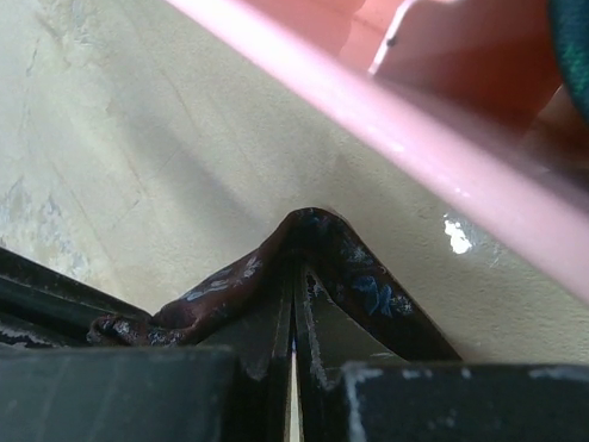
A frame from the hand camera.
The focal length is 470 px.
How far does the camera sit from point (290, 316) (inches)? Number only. 3.9
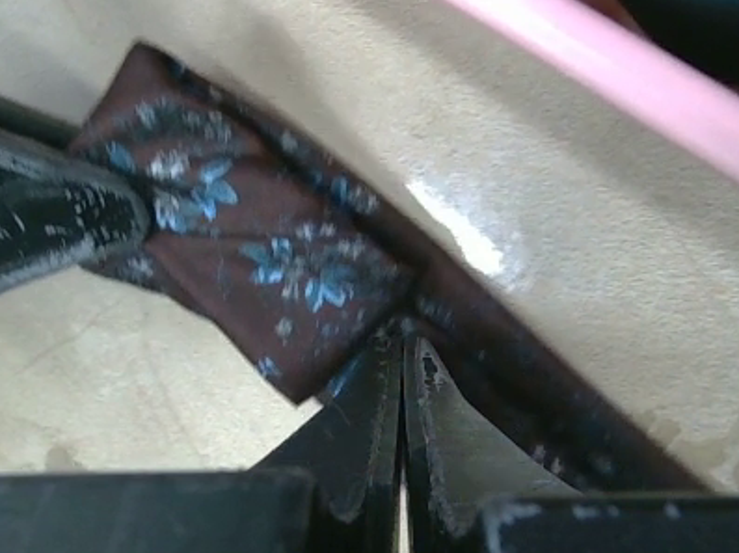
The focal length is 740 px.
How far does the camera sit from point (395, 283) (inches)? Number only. 5.5
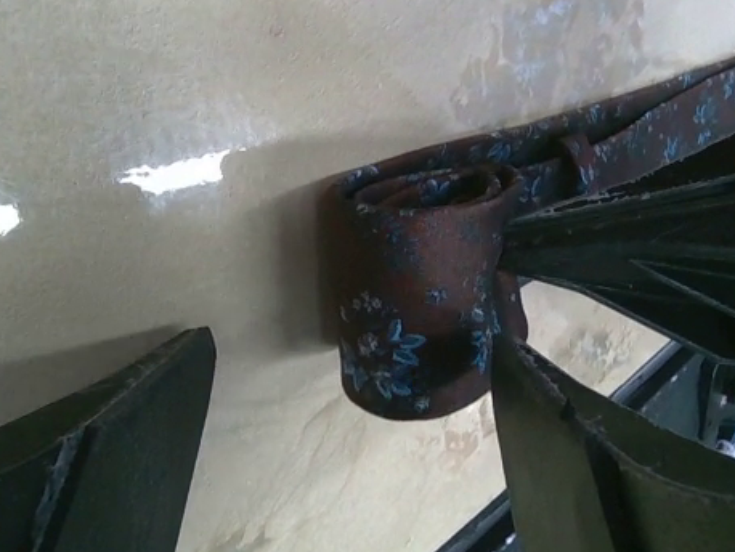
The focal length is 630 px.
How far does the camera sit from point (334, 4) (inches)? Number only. 6.1
